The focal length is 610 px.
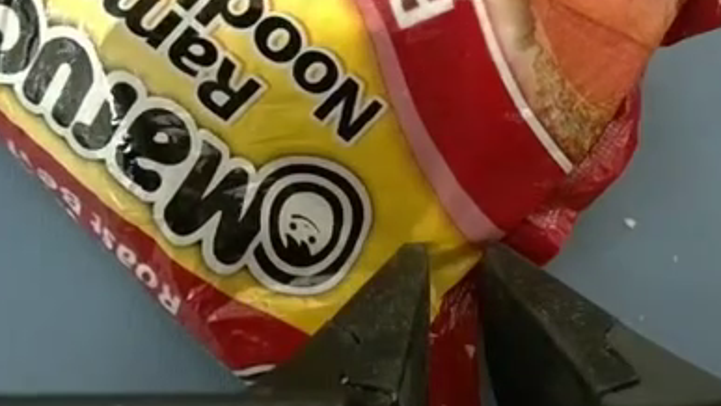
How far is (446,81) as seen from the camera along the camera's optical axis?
0.278 ft

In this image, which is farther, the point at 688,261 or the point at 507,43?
the point at 688,261

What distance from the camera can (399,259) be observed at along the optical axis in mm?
93

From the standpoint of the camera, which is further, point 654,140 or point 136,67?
point 654,140

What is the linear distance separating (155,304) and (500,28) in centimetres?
7.1

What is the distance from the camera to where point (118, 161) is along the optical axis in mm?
84

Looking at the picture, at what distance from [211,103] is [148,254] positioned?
23mm

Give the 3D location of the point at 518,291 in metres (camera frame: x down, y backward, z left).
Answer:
(0.012, -0.084, -0.022)

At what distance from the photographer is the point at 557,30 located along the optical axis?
0.279 ft

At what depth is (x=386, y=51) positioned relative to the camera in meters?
0.083

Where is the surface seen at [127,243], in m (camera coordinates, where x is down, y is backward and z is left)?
(0.005, -0.088, 0.033)

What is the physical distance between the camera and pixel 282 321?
0.292 feet

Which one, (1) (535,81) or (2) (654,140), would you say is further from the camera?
(2) (654,140)

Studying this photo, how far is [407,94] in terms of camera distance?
85mm

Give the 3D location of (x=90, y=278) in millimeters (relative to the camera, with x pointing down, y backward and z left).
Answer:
(12, -104, 45)

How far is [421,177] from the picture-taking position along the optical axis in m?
0.090

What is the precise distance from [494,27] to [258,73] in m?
0.034

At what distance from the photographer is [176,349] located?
101 millimetres

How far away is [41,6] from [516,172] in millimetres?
70

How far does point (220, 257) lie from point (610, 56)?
6.4 centimetres
